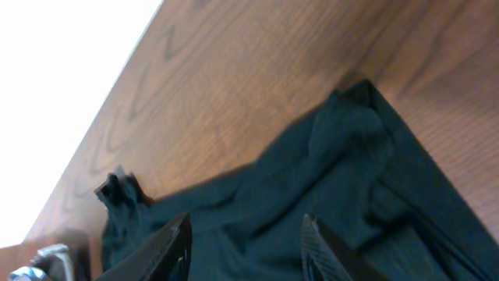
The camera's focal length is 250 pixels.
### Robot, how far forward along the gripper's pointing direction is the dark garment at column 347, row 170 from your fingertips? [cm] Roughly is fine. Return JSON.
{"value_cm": 11}

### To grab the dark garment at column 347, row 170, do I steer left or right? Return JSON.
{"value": "right"}

